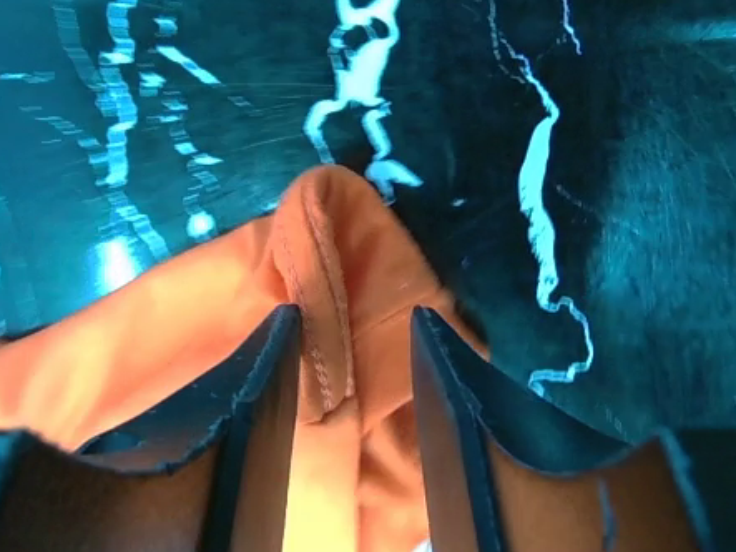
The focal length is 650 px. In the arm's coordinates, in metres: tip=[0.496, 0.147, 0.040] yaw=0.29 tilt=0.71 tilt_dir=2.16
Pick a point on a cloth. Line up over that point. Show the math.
Cloth: pixel (333, 253)
Where the gripper would land: (368, 302)
Offset right in the image ≈ -0.008 m
Offset up in the image ≈ 0.013 m
Image right, in the arm's axes = (cos(yaw), sin(yaw)) = (cos(0.29), sin(0.29)) = (0.958, 0.286)
Image up, in the arm's axes = (-sin(yaw), cos(yaw)) = (-0.286, 0.958)
Move = offset right × image right + offset up × image up = -0.008 × (0.958, 0.286) + 0.013 × (-0.286, 0.958) = (-0.011, 0.010) m
New position = tip + move = (0.496, 0.147) + (-0.011, 0.010) = (0.485, 0.157) m
Length of the move = √((-0.011)² + 0.010²) = 0.015 m
Lined up before the move (within 0.02 m)? 0.015 < 0.02, so yes
